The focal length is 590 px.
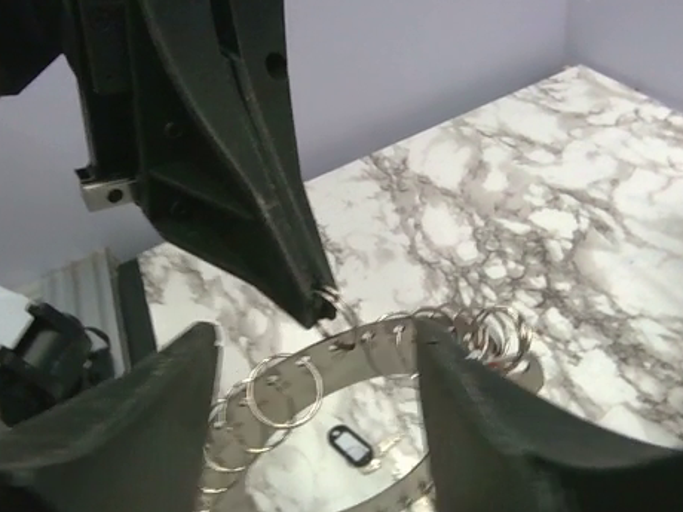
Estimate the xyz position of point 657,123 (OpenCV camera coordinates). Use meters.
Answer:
(0.399, -0.167, 0.736)

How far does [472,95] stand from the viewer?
0.887m

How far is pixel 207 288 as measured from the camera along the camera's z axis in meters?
0.696

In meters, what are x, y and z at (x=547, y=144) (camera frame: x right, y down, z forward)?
(0.265, -0.143, 0.752)

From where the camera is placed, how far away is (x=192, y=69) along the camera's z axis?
0.559 ft

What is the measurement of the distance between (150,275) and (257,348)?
0.215m

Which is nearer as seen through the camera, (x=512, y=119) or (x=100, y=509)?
(x=100, y=509)

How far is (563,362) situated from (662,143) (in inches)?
14.04

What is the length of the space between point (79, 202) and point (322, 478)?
488 millimetres

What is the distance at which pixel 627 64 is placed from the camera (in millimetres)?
805

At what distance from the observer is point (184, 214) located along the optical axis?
208 mm

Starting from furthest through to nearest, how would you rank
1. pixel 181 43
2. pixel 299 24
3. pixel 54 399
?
pixel 299 24
pixel 54 399
pixel 181 43

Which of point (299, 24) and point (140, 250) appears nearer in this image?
point (299, 24)

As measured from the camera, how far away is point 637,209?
0.633m

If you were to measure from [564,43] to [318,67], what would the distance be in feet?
1.341

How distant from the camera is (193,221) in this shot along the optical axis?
20.6 cm

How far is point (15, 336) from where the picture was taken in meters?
0.473

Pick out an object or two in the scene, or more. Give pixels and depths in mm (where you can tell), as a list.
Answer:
- keyring [346,315]
- dark key [349,444]: 502 mm
